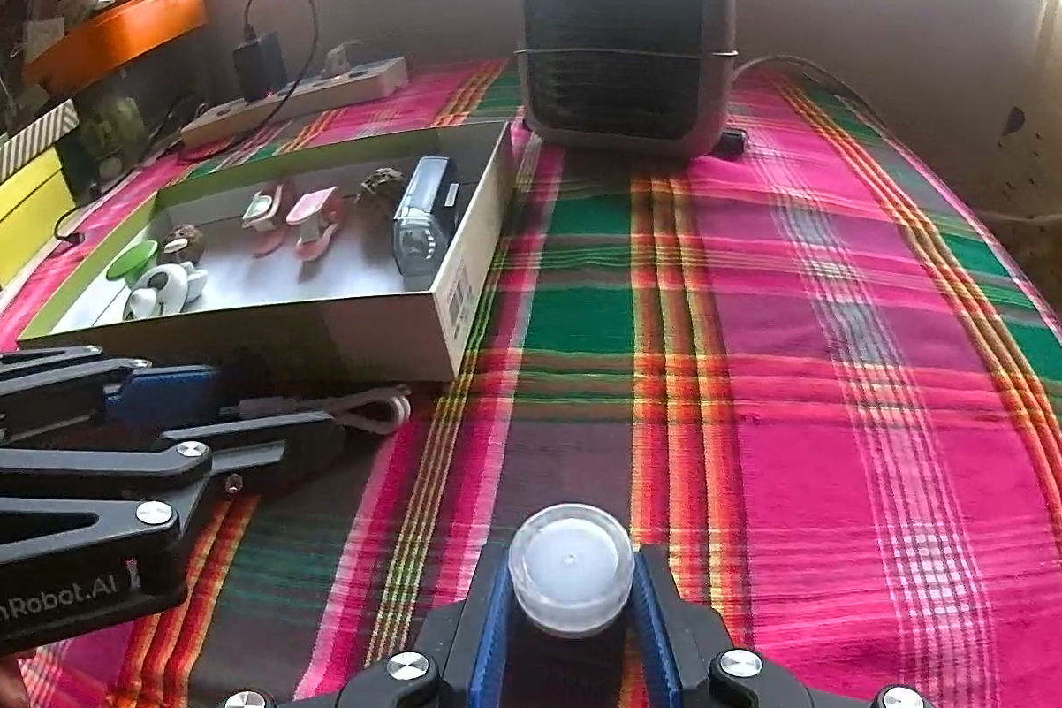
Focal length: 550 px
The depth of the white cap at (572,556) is 11.4cm.
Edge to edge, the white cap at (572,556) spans 2.6cm.
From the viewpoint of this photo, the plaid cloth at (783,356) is 17.3cm away.
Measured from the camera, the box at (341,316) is 15.2cm away.
